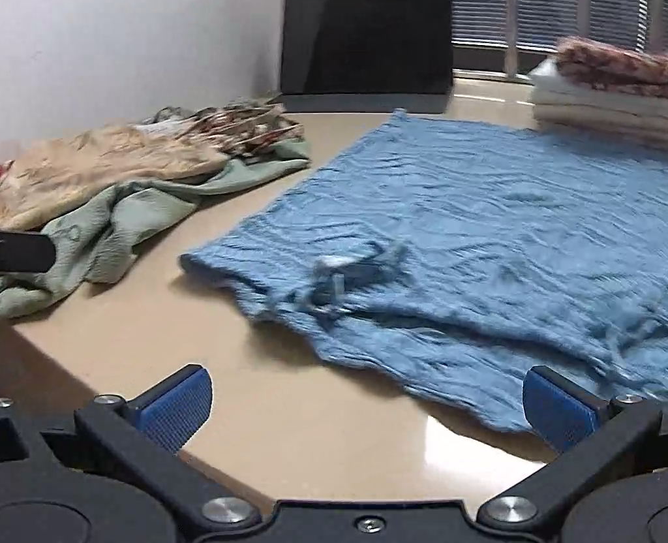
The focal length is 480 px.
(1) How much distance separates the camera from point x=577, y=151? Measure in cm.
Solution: Approximately 44.6 cm.
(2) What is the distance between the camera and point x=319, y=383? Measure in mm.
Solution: The depth is 226 mm.
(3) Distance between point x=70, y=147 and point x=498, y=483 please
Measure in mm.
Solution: Estimated: 528 mm.
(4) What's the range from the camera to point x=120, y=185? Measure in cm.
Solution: Point x=120, y=185 sits about 36.9 cm away.
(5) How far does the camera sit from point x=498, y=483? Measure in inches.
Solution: Point x=498, y=483 sits about 6.6 in away.
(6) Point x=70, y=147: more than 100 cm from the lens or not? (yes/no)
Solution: no
